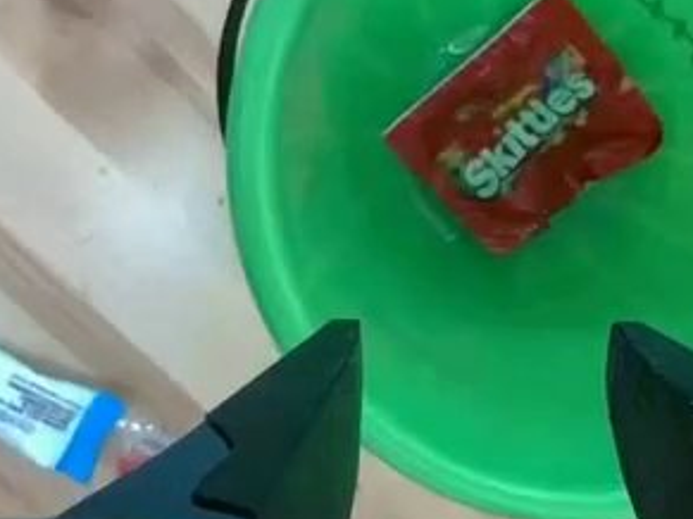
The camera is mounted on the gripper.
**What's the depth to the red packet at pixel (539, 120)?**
It's 28.2 centimeters away.

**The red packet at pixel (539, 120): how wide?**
Something like 8.1 centimeters.

